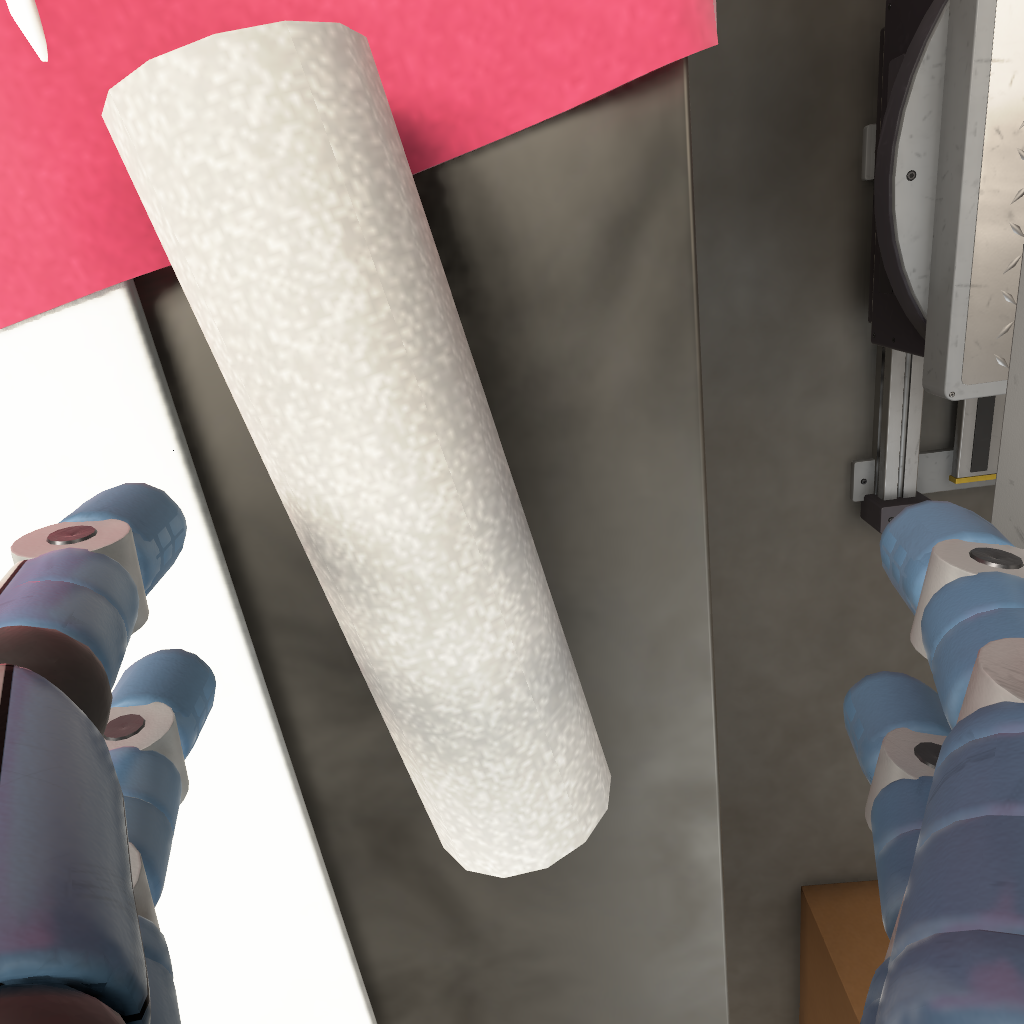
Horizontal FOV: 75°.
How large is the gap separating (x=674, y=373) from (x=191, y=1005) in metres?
0.316

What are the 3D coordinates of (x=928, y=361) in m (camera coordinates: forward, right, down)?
(0.641, 0.399, -0.144)

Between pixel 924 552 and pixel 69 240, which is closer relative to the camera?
pixel 924 552

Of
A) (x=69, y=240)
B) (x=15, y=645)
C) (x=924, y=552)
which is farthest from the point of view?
(x=69, y=240)

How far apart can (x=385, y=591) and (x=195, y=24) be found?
0.469 ft

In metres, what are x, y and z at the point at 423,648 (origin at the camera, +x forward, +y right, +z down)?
(0.157, -0.021, 0.032)

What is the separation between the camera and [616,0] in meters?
0.153

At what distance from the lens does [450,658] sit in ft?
0.519

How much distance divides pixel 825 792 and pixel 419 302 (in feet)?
4.143

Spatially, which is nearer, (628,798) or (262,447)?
(262,447)

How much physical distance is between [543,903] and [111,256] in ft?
0.867

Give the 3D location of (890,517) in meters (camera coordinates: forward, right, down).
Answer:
(0.897, 0.508, 0.007)

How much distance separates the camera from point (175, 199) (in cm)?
12.6

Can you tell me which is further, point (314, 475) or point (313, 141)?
point (314, 475)

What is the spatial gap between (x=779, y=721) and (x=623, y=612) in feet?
3.334

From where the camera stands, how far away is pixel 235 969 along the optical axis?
10.62 inches

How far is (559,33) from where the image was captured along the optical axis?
15.7 centimetres

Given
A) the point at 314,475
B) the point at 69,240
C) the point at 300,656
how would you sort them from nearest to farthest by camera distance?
the point at 314,475
the point at 69,240
the point at 300,656

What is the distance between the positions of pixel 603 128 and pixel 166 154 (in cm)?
10.1

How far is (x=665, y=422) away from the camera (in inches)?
7.59

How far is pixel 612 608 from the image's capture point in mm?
215

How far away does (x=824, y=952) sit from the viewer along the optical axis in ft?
3.712

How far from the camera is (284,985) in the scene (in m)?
0.272
